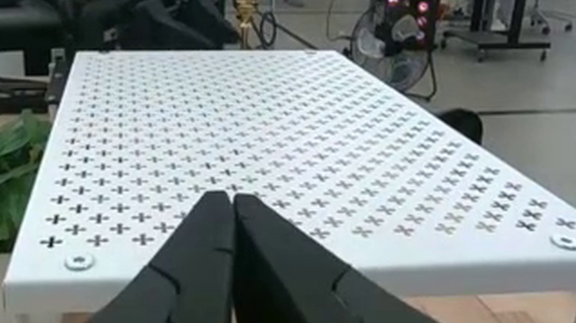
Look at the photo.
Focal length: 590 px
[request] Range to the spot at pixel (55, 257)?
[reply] 18.6 cm
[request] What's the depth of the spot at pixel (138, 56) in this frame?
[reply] 44.1 cm
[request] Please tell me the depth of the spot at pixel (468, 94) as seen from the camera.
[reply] 413.4 cm
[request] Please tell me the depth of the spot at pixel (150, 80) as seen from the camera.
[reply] 38.6 cm
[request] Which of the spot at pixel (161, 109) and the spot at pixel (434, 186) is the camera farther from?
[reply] The spot at pixel (161, 109)
